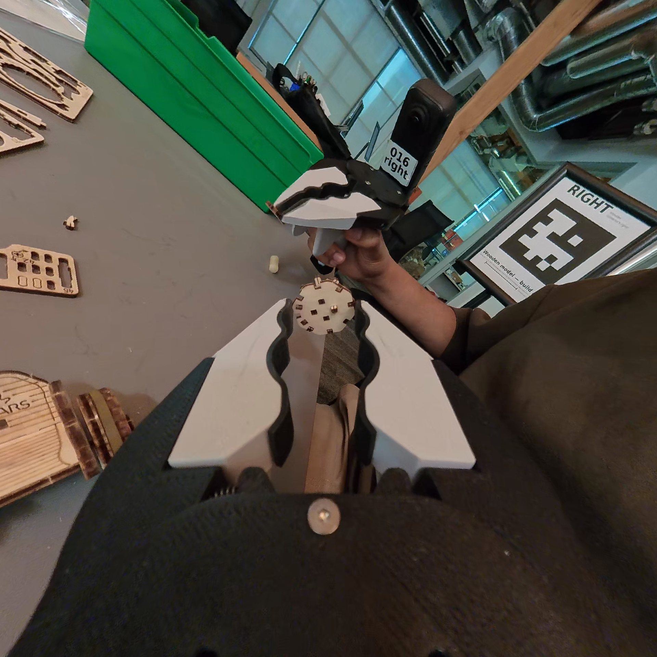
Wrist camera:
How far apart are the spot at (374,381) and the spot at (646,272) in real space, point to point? approximately 351 mm
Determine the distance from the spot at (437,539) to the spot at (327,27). approximately 7289 mm
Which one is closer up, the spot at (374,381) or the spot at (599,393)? the spot at (374,381)
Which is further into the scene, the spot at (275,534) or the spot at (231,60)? the spot at (231,60)
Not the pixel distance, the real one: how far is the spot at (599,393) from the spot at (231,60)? approximately 666 mm
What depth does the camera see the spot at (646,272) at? approximately 265 mm
